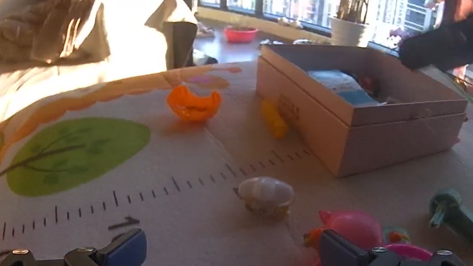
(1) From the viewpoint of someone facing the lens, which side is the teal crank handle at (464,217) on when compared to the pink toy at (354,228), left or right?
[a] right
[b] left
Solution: b
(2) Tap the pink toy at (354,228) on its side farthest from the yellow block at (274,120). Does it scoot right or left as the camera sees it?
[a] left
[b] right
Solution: a
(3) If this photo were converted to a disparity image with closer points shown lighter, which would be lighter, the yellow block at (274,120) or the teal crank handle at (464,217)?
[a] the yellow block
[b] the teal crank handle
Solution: b
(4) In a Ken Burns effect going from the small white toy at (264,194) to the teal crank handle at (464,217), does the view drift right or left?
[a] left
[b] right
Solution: b
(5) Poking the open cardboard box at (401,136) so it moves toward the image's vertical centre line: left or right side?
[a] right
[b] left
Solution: a
